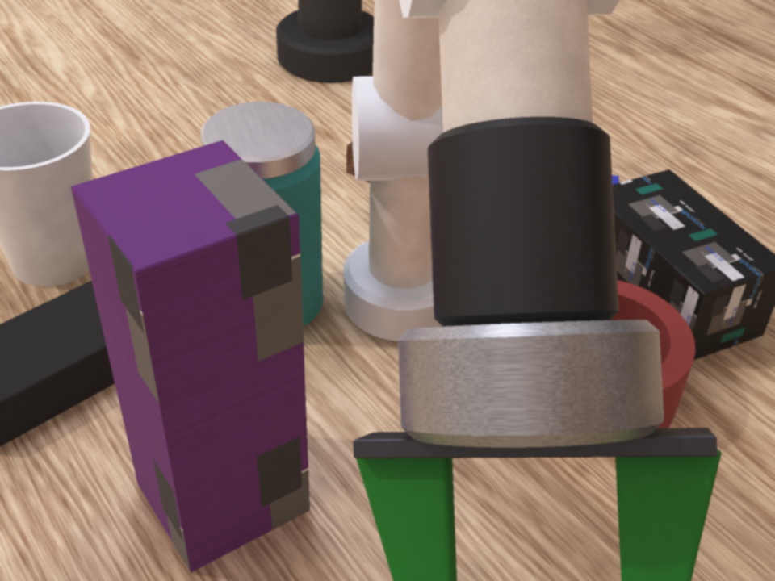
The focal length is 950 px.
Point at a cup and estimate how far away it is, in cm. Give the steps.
Location: (43, 190)
Edges: (46, 102), (46, 286)
Size in the image = 286 - 102 = 184 px
True size ≈ 12.5 cm
Distance = focal length × true size / size in the image = 950 × 12.5 / 184 = 64.5 cm
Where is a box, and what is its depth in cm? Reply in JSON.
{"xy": [203, 342], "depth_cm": 40.1}
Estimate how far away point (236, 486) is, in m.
0.470
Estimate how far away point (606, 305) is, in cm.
27.7
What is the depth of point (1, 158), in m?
0.649
